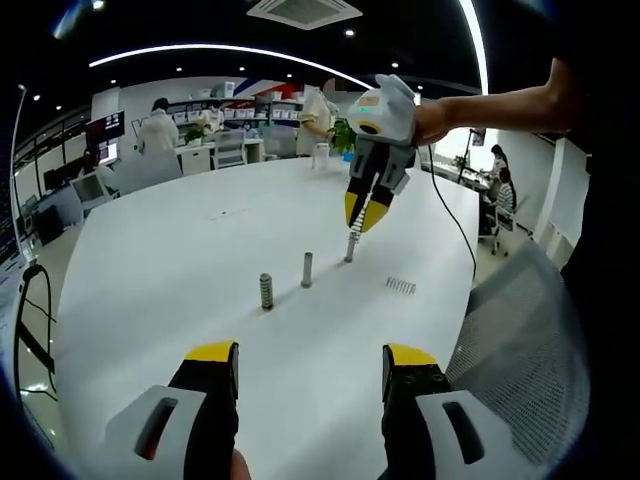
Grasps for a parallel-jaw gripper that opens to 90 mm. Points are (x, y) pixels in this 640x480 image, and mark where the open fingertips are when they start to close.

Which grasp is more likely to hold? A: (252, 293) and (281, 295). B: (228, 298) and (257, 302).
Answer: A

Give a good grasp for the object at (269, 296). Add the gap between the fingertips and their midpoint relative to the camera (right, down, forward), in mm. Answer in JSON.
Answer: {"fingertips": [[253, 294], [280, 294]], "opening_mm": 35, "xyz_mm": [-62, 59, 267]}

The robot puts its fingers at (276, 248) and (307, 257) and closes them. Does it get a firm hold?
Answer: No

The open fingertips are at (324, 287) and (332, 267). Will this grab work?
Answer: No

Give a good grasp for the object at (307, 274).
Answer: [[290, 265], [325, 276]]

